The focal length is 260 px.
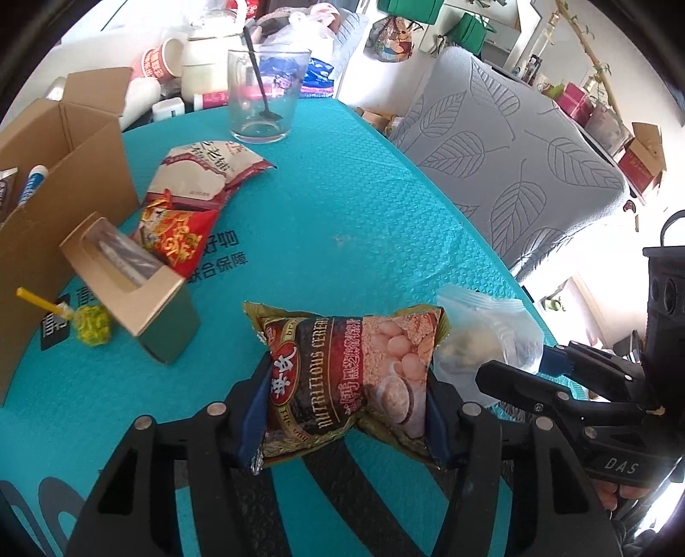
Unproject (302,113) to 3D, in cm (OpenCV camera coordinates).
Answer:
(-5.3, -24.1, 29.9)

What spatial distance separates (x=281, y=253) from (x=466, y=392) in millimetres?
147

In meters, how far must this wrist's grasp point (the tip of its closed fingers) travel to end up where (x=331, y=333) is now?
0.034

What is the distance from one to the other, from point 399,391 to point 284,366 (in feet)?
0.147

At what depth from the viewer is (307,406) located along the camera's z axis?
3.57 inches

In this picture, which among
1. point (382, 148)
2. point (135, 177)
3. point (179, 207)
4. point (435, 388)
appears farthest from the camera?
point (382, 148)

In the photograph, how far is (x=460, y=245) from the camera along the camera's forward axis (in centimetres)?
23.1

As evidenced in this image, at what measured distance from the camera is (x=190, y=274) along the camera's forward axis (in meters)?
0.144

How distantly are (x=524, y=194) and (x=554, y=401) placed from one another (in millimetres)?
386

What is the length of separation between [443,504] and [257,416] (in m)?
0.131

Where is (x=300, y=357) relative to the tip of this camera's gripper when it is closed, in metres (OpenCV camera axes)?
(-0.016, -0.009, -0.032)

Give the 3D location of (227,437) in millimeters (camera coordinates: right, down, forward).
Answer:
(-35, 45, 66)

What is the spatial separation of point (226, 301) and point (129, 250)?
0.068m

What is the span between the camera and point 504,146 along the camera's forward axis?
34.2 cm

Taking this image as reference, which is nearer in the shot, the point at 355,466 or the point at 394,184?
the point at 355,466

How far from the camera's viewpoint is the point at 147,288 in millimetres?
96

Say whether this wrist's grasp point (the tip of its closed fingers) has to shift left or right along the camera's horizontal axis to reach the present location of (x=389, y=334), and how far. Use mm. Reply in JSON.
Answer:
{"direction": "right", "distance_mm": 19}

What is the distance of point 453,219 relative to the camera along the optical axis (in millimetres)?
251

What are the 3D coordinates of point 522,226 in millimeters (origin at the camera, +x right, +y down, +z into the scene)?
(297, -104, 346)

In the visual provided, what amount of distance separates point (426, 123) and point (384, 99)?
1775 millimetres

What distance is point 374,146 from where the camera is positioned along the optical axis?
11.42 inches

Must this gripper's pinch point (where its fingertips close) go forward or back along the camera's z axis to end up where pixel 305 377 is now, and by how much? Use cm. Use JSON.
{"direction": "back", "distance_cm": 3.6}

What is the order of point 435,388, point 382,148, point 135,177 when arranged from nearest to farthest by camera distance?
point 435,388
point 135,177
point 382,148

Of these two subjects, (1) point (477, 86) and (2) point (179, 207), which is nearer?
(2) point (179, 207)

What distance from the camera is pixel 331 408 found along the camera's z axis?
3.54 inches

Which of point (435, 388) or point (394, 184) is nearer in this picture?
point (435, 388)

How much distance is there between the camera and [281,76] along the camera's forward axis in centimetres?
18.2
